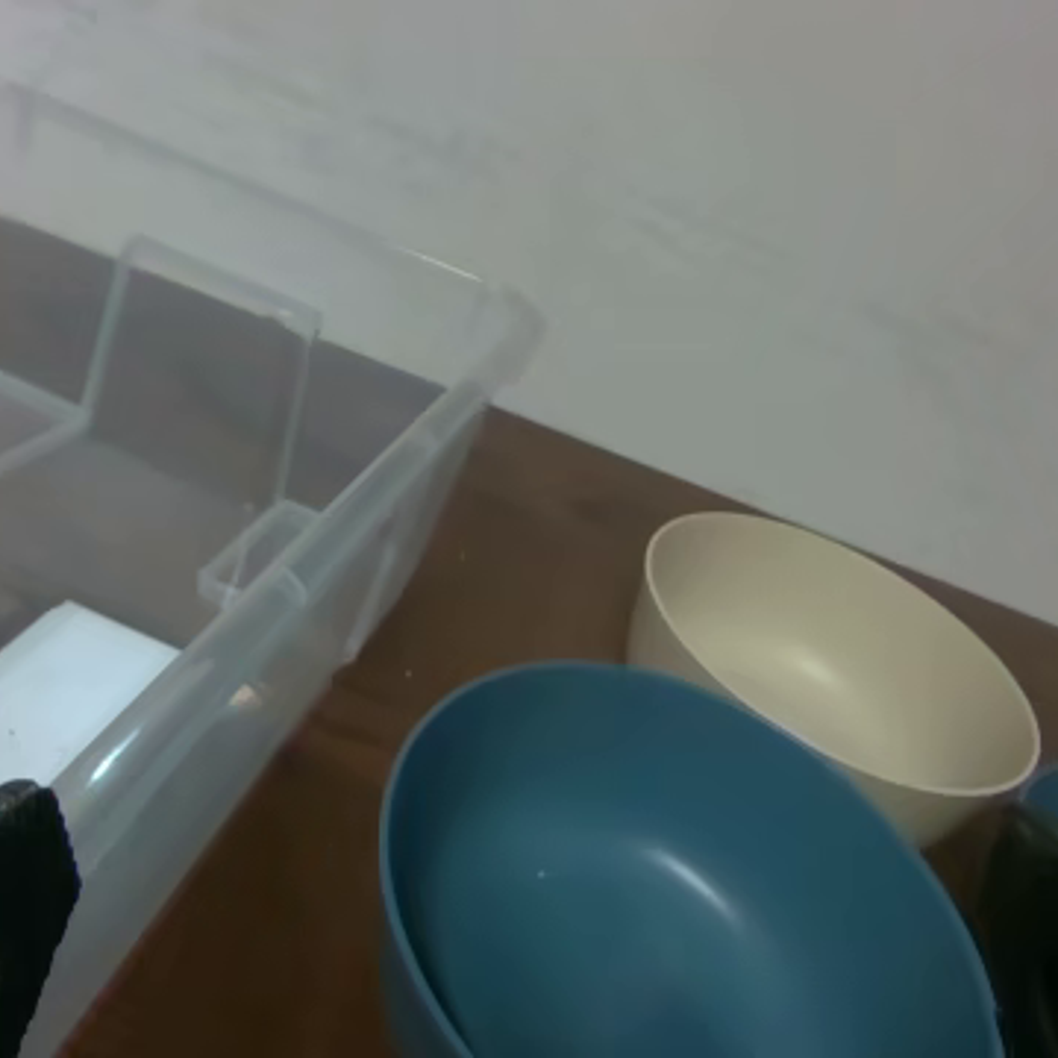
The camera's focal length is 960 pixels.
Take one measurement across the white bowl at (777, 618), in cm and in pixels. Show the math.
Physical span ≈ 16.4 cm
Edges: (649, 545), (1019, 780)
Span in the image = √((1019 − 649)² + (780 − 545)²) = 438 px
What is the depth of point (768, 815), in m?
0.308
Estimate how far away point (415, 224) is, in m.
0.566
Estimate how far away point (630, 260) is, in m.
0.552
